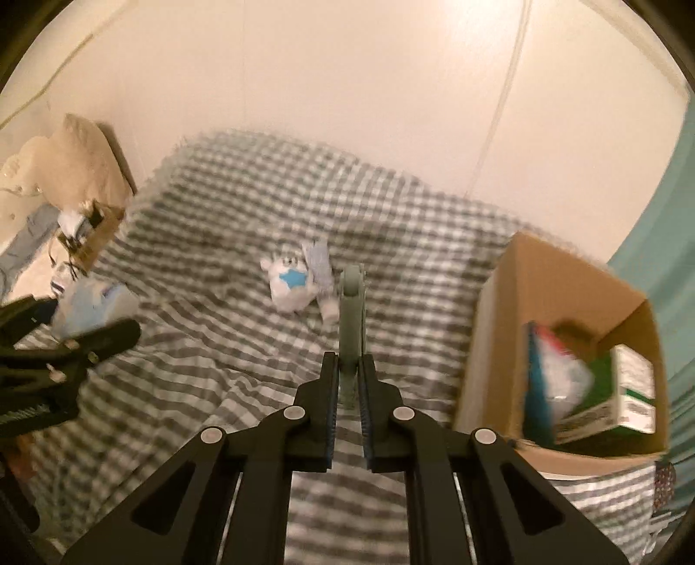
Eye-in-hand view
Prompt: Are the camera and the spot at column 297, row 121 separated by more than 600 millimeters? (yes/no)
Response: No

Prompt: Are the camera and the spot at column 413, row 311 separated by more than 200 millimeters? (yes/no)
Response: Yes

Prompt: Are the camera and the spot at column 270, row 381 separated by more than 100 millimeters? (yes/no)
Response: Yes

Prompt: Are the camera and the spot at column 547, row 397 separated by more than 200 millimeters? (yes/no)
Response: No

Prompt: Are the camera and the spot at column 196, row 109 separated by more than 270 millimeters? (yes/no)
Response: Yes

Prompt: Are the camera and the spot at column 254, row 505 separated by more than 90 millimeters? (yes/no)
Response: No

